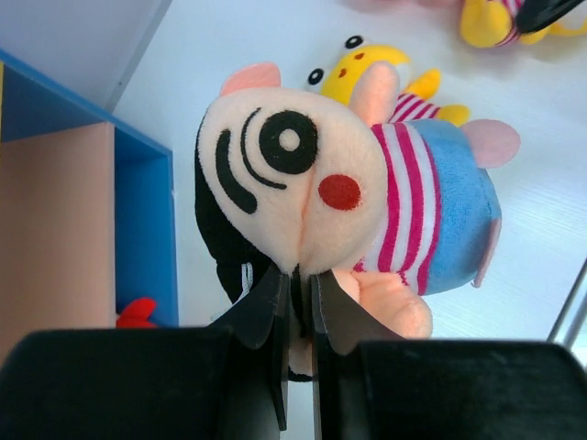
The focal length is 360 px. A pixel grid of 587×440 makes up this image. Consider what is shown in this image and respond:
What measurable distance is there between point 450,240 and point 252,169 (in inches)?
3.63

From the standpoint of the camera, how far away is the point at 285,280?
119 mm

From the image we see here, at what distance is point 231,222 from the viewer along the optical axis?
0.13 m

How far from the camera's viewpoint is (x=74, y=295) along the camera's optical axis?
15.43 inches

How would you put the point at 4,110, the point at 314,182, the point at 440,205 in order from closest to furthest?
the point at 314,182 < the point at 440,205 < the point at 4,110

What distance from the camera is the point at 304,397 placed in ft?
1.52

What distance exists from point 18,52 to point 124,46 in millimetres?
164

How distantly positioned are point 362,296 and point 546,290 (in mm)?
384

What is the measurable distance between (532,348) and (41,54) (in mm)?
626

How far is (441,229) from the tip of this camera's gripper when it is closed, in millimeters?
62

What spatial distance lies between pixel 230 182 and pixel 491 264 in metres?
0.41

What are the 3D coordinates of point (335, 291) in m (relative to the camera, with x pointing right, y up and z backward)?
(0.011, -0.020, -0.104)

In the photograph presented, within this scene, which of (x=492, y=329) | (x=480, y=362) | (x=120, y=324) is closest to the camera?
(x=480, y=362)

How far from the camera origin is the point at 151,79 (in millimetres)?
583

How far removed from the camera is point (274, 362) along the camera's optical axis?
0.08 m

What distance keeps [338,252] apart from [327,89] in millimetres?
372

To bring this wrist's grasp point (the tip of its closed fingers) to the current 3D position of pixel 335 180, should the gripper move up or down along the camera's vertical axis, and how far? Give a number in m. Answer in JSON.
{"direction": "up", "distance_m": 0.032}

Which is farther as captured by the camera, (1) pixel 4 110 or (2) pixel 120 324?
(2) pixel 120 324

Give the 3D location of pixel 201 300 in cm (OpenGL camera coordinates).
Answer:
(-13.8, -11.4, -51.0)

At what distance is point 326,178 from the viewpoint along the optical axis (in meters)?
0.12

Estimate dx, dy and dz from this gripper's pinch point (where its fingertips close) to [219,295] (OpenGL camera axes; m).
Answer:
(-0.112, -0.087, -0.356)

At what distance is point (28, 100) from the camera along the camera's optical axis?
0.35 m

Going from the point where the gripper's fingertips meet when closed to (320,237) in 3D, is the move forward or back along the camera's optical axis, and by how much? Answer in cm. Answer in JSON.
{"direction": "back", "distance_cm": 3.3}

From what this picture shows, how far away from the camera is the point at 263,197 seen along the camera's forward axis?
0.391 ft

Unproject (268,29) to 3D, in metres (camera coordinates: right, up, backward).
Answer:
(-0.046, 0.294, -0.549)

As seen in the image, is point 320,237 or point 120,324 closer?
point 320,237
